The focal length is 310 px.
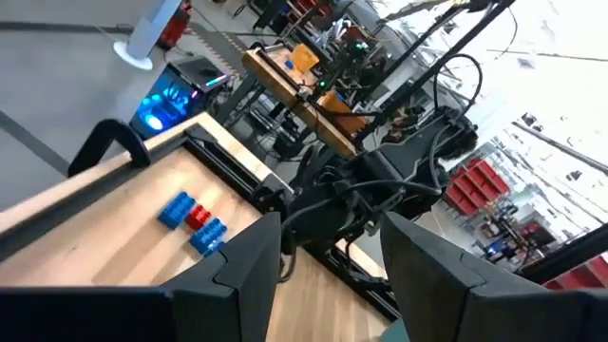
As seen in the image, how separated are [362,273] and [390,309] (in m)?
0.106

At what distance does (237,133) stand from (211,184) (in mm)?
1784

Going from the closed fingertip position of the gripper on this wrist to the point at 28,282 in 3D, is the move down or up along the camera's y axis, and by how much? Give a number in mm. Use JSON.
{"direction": "down", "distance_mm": 88}

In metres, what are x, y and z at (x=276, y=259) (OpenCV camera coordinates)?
(-0.009, 0.026, 0.092)

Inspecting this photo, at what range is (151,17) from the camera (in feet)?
7.095

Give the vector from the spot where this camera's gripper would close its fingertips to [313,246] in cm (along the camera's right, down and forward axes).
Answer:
(0.6, 14.4, 57.7)

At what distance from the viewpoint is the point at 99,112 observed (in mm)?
1741

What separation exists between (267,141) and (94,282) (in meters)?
2.419

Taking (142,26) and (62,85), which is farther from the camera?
(142,26)

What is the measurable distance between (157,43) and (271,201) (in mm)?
2857

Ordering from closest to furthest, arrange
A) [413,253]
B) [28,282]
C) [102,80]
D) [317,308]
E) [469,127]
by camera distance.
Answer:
[413,253]
[28,282]
[469,127]
[317,308]
[102,80]

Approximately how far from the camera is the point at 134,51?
229.0 cm

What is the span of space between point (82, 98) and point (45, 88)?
6.52 inches

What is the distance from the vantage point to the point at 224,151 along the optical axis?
684 mm

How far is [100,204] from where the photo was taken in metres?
0.407

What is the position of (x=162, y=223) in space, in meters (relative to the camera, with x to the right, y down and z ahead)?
(-0.214, 0.075, 0.458)

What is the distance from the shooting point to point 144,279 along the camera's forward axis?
1.258ft

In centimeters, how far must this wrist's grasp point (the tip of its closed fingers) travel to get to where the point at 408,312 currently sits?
3.6

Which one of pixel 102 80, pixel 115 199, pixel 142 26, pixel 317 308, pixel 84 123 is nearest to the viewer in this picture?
pixel 115 199

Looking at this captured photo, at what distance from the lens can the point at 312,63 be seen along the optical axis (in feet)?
7.190

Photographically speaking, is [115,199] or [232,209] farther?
[232,209]

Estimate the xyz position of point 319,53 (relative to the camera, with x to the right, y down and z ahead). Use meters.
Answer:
(0.115, -1.006, 2.580)

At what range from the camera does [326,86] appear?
1683 millimetres

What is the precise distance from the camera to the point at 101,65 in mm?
2037

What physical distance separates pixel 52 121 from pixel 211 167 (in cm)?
136.7

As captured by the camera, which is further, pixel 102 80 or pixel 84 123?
pixel 102 80

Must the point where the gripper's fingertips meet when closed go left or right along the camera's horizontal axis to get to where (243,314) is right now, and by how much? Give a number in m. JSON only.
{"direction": "left", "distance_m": 0.022}
